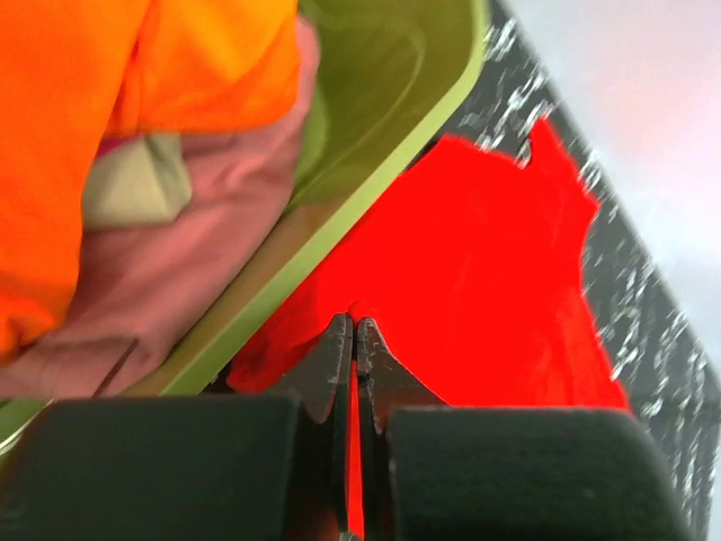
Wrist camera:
the surface at [290, 74] depth estimate = 18 cm
camera-to-surface at [632, 299] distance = 68 cm
closest to lens, the surface at [68, 97] or the surface at [545, 378] = the surface at [68, 97]
distance camera to the surface at [217, 161] = 22 cm
the surface at [285, 135] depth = 25 cm
viewer distance to the surface at [401, 68] = 25 cm
